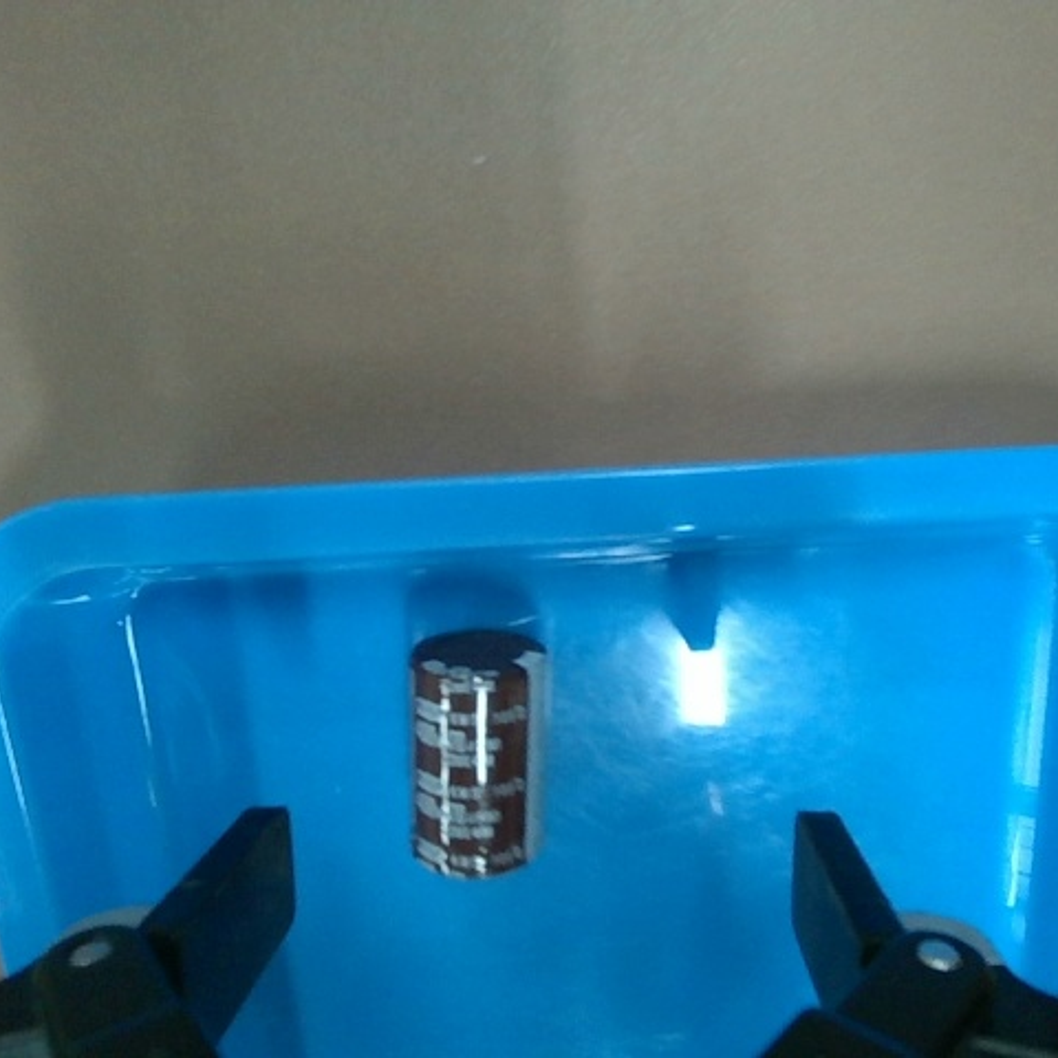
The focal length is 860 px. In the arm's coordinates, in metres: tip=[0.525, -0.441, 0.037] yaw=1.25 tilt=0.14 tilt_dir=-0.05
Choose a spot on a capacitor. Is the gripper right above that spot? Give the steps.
Capacitor: pixel (477, 754)
Going straight down, the gripper lands at: (543, 806)
Gap right in the image ≈ -0.013 m
Gap up in the image ≈ 0.016 m
Image right, in the arm's axes = (cos(yaw), sin(yaw)) = (cos(1.25), sin(1.25)) = (0.315, 0.949)
Image up, in the arm's axes = (-sin(yaw), cos(yaw)) = (-0.949, 0.315)
Move = gap right · image right + gap up · image up = -0.013 · (0.315, 0.949) + 0.016 · (-0.949, 0.315) = (-0.019, -0.007) m
Target = tip + move = (0.525, -0.441) + (-0.019, -0.007) = (0.506, -0.448) m
Distance to move = √((-0.019)² + (-0.007)²) = 0.02025 m
Lined up (within 0.02 m)? 0.02025 ≥ 0.02, so no
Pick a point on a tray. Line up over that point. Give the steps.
Tray: pixel (591, 490)
Going straight down, the gripper lands at: (543, 806)
Gap right in the image ≈ 0.012 m
Gap up in the image ≈ 0.069 m
Image right, in the arm's axes = (cos(yaw), sin(yaw)) = (cos(1.25), sin(1.25)) = (0.315, 0.949)
Image up, in the arm's axes = (-sin(yaw), cos(yaw)) = (-0.949, 0.315)
Move = gap right · image right + gap up · image up = 0.012 · (0.315, 0.949) + 0.069 · (-0.949, 0.315) = (-0.062, 0.033) m
Target = tip + move = (0.525, -0.441) + (-0.062, 0.033) = (0.463, -0.408) m
Distance to move = √((-0.062)² + 0.033²) = 0.070 m
Lined up already (within 0.02 m)? 0.070 ≥ 0.02, so no
